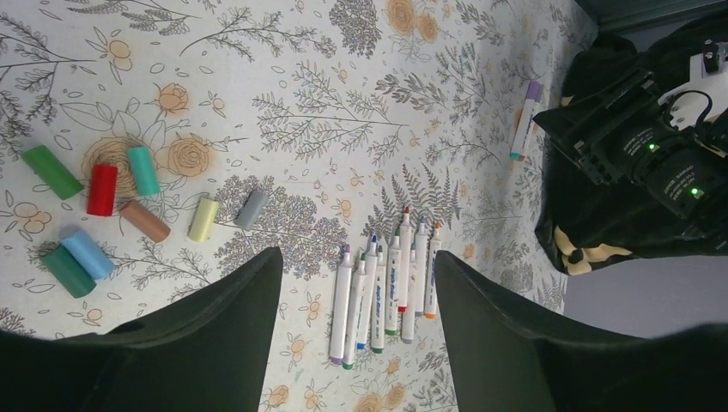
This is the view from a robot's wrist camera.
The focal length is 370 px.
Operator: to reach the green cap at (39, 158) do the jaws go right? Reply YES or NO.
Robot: NO
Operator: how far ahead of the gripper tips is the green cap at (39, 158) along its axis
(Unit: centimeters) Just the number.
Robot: 6.7
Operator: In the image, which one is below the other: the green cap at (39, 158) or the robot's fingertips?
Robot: the robot's fingertips
